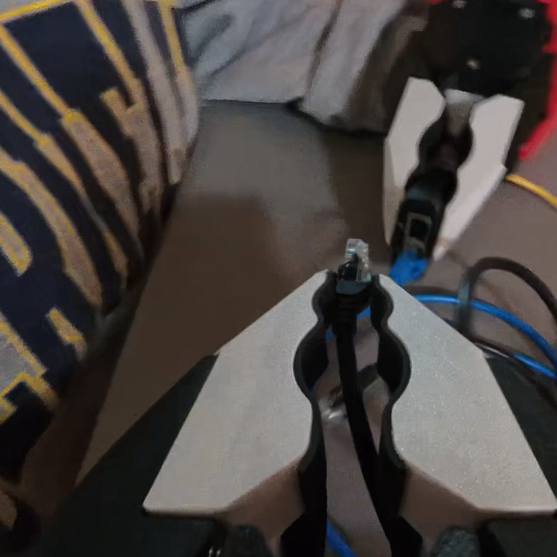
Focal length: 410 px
In camera coordinates, point (221, 9) has a depth of 32.9 centimetres.
Comparing point (315, 547) and point (200, 243), the more distant object is point (200, 243).
Of point (484, 487) and point (326, 541), the one with the larger depth is point (326, 541).
